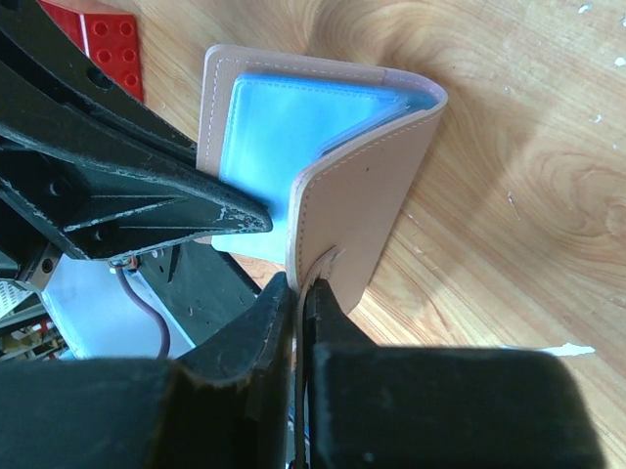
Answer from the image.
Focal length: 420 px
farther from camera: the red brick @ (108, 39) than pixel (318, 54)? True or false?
true
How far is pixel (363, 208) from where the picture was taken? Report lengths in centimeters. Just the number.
14.6
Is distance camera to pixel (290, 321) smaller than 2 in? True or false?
false
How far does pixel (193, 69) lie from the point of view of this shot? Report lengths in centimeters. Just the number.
25.1
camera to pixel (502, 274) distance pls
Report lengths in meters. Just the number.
0.159
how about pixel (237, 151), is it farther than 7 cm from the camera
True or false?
true
